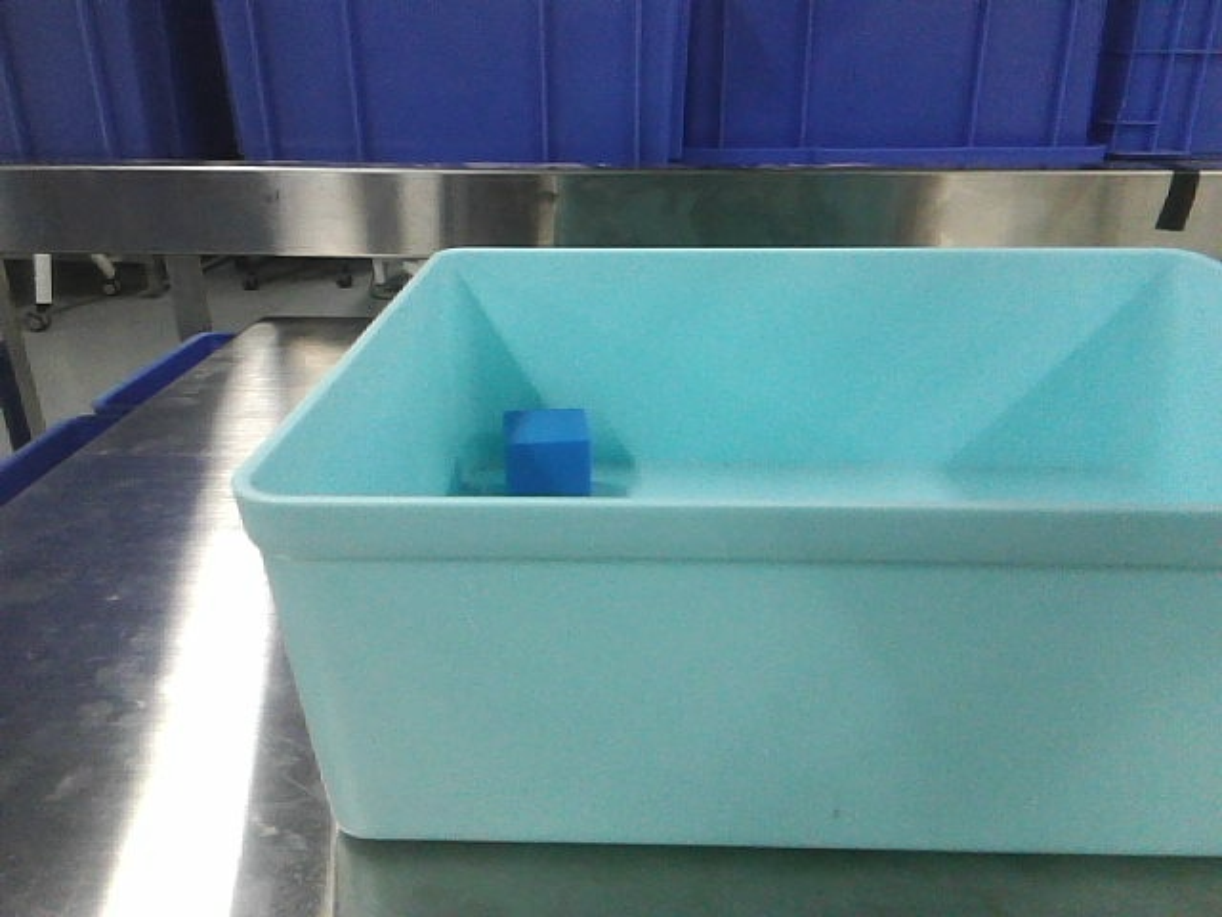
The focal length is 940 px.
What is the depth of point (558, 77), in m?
0.675
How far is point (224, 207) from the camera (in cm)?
64.2
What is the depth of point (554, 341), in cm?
42.0
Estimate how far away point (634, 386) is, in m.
0.426
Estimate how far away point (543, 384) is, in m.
0.428
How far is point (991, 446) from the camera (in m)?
0.429
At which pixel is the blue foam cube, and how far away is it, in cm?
(548, 451), 37.8 cm
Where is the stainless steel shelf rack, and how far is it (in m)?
(209, 213), 0.646 m
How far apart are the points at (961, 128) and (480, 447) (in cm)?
55.8
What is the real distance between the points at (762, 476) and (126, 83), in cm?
55.3
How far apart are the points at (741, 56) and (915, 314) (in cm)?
44.2
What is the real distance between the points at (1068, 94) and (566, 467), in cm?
62.2
